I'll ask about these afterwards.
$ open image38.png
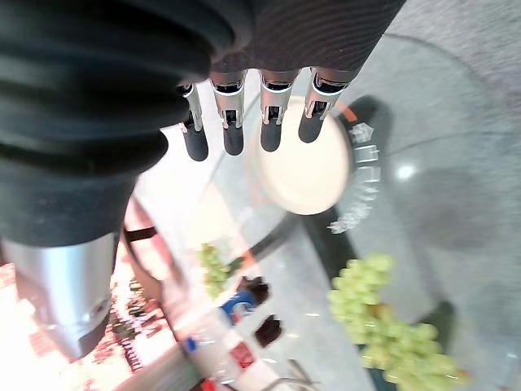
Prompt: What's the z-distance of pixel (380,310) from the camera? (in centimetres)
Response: 40.7

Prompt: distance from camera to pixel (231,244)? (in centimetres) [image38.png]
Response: 74.2

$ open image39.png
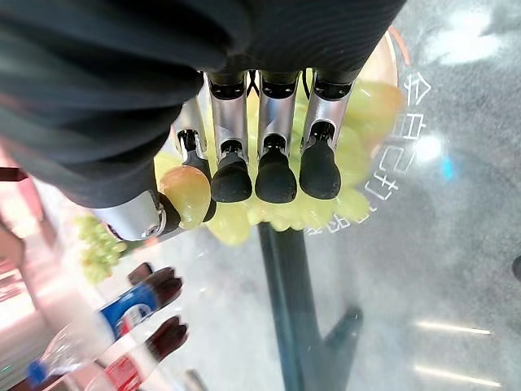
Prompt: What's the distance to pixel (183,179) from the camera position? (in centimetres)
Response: 10.3

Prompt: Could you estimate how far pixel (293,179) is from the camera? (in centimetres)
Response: 11.3

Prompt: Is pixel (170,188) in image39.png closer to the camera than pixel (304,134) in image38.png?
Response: yes

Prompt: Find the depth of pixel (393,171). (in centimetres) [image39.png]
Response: 27.5

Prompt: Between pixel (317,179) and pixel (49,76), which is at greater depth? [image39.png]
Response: pixel (317,179)

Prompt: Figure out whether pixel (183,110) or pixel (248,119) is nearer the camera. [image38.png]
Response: pixel (183,110)

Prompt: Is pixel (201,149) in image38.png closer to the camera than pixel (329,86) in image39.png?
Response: no

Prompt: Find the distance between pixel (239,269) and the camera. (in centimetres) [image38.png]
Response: 75.7

